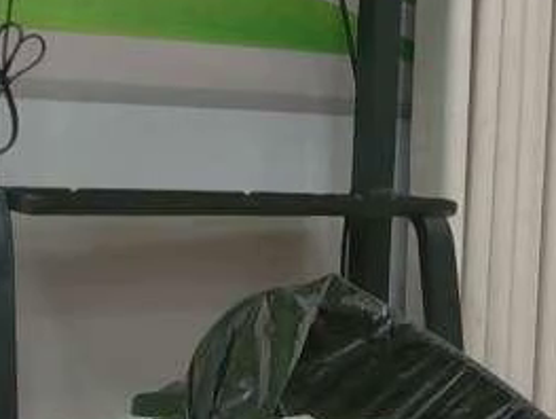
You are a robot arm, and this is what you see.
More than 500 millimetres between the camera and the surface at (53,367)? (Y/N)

Y

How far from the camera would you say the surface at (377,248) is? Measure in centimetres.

111.9 centimetres

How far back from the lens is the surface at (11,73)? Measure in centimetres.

98.5 centimetres

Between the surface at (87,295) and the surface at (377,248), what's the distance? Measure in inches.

15.1 inches

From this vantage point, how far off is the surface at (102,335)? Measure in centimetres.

107.0 centimetres

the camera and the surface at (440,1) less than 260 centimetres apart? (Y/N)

Y

